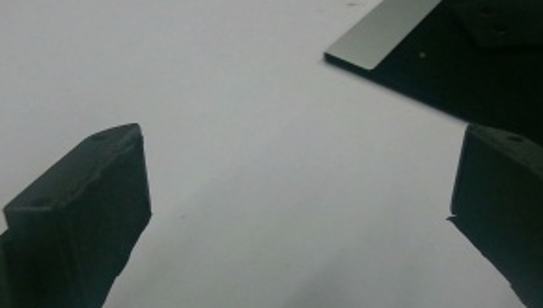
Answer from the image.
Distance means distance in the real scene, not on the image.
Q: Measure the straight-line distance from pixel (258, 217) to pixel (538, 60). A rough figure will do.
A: Around 17 centimetres.
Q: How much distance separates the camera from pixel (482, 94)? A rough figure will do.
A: The camera is 20 centimetres from pixel (482, 94).
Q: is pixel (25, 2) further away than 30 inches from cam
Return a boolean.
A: false
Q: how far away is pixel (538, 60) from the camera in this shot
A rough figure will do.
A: It's 21 centimetres away.
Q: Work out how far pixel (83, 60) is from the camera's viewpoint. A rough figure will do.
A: 25 centimetres or so.
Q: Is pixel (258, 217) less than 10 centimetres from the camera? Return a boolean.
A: false
